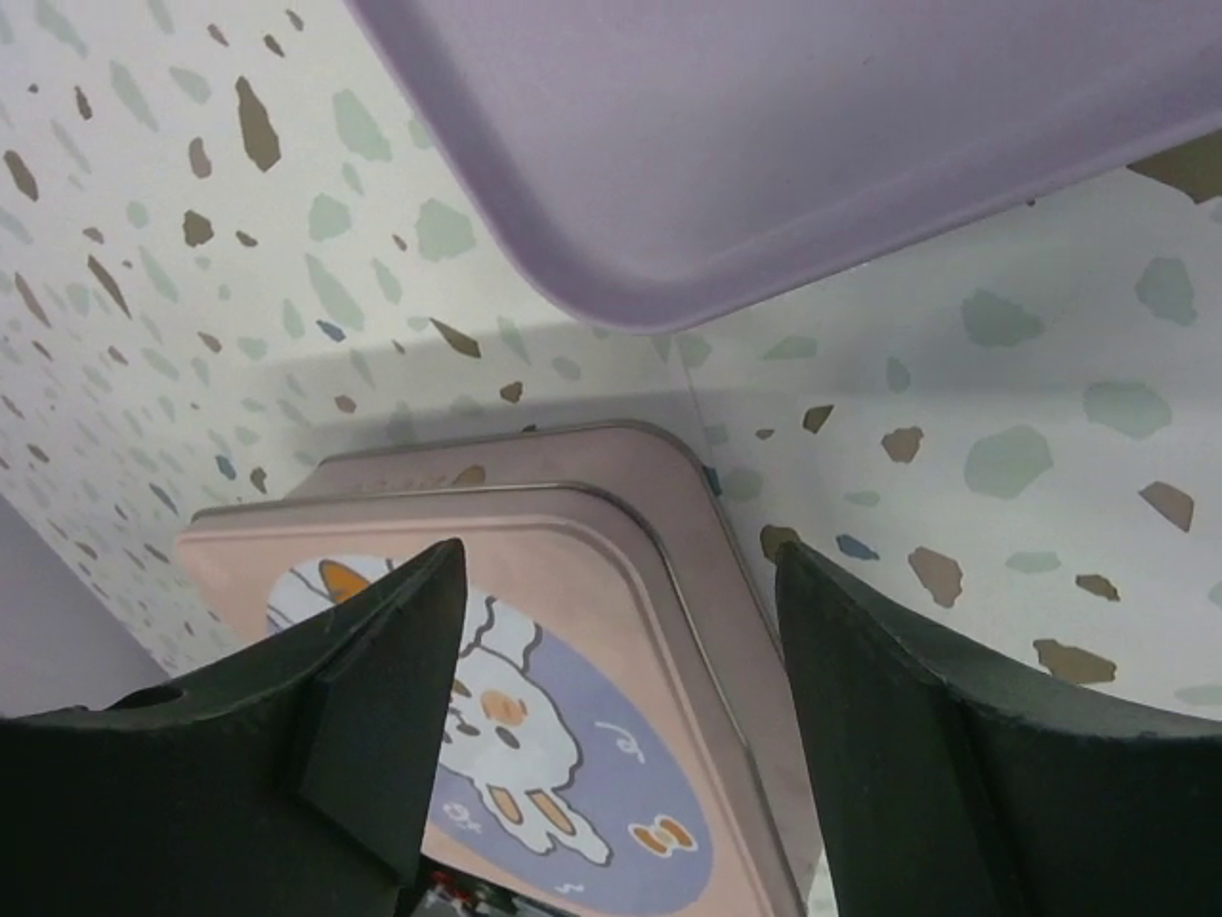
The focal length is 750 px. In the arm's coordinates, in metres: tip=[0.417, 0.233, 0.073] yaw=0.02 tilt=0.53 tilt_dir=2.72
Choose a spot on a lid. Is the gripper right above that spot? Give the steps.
Lid: at (573, 688)
Where the gripper would land: (731, 411)
Gap right in the image ≈ -0.015 m
Gap up in the image ≈ -0.057 m
Image right, in the arm's axes = (cos(yaw), sin(yaw)) = (cos(0.02), sin(0.02)) = (1.000, 0.020)
Image up, in the arm's axes = (-sin(yaw), cos(yaw)) = (-0.020, 1.000)
Move = gap right × image right + gap up × image up = -0.015 × (1.000, 0.020) + (-0.057) × (-0.020, 1.000) = (-0.014, -0.057) m
New position = tip + move = (0.417, 0.233) + (-0.014, -0.057) = (0.403, 0.176) m
Length of the move = √((-0.014)² + (-0.057)²) = 0.059 m
Lined up (within 0.02 m)? 0.059 ≥ 0.02, so no
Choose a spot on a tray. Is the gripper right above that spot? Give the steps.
Tray: at (804, 153)
Where the gripper would land: (731, 411)
Gap right in the image ≈ 0.011 m
Gap up in the image ≈ 0.066 m
Image right, in the arm's axes = (cos(yaw), sin(yaw)) = (cos(0.02), sin(0.02)) = (1.000, 0.020)
Image up, in the arm's axes = (-sin(yaw), cos(yaw)) = (-0.020, 1.000)
Move = gap right × image right + gap up × image up = 0.011 × (1.000, 0.020) + 0.066 × (-0.020, 1.000) = (0.010, 0.066) m
New position = tip + move = (0.417, 0.233) + (0.010, 0.066) = (0.427, 0.299) m
Length of the move = √(0.010² + 0.066²) = 0.067 m
Lined up (within 0.02 m)? 0.067 ≥ 0.02, so no
